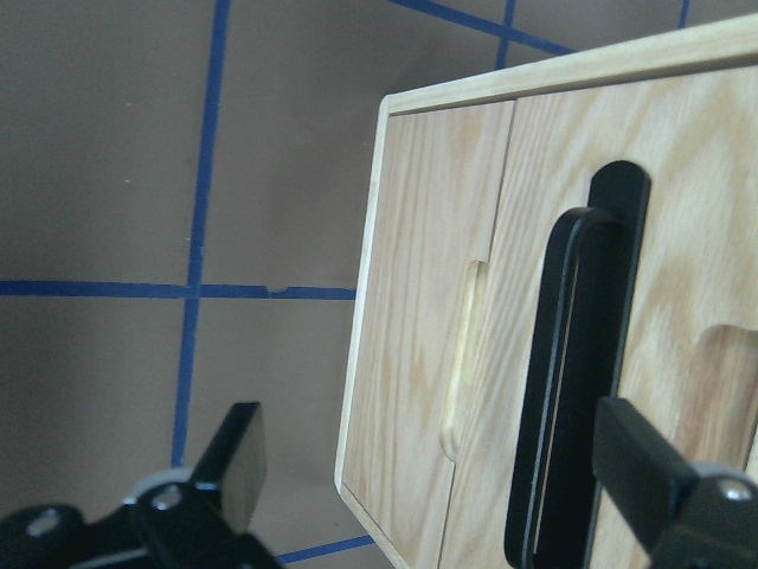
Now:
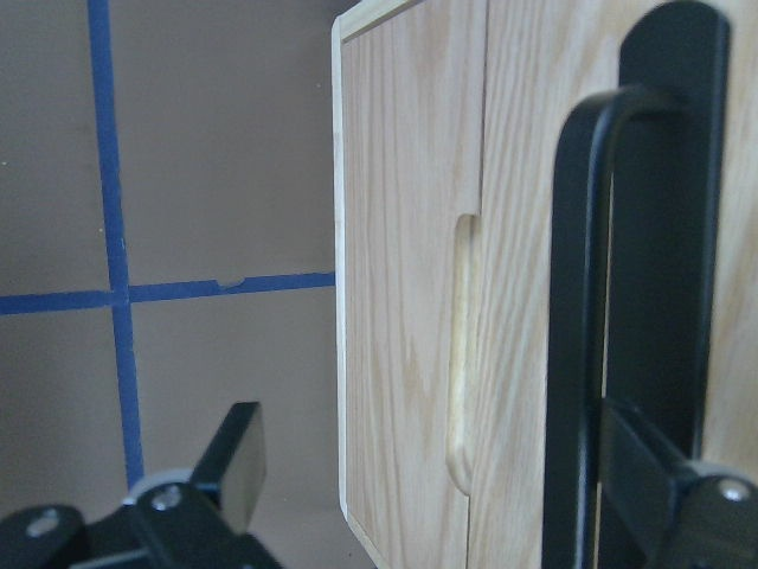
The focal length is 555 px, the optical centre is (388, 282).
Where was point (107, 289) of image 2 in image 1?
[184, 285]
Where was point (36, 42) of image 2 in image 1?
[163, 91]
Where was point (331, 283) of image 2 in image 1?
[352, 298]
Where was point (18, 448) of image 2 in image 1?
[96, 403]
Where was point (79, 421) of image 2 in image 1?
[146, 387]
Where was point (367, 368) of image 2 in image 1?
[378, 368]
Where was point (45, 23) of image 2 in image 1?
[172, 77]
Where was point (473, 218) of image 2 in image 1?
[481, 264]
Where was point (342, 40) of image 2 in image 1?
[390, 114]
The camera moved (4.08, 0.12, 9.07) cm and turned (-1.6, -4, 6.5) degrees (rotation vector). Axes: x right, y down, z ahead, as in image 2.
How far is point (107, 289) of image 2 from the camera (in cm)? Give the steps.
In image 1: (184, 285)
Lens distortion: small
Without the rotation = (184, 285) rotated by (1.6, 4, -6.5) degrees = (228, 290)
Shift in x = 228 - 107 = 121 px
Pixels from centre = 228 - 388 = -160 px
Depth = (focal length * move right - pixels from centre * move ahead) / shift = (555 * 4.08 - (-160) * 9.07) / 121 = (2264.4 - (-1451.2)) / 121 = 3715.6 / 121 = 30.7 cm
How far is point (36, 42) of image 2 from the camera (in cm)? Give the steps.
In image 1: (163, 91)
Lens distortion: small
Without the rotation = (163, 91) rotated by (1.6, 4, -6.5) degrees = (185, 103)
Shift in x = 185 - 36 = 149 px
Pixels from centre = 185 - 388 = -203 px
Depth = (focal length * move right - pixels from centre * move ahead) / shift = (555 * 4.08 - (-203) * 9.07) / 149 = (2264.4 - (-1841.21)) / 149 = 4105.61 / 149 = 27.6 cm
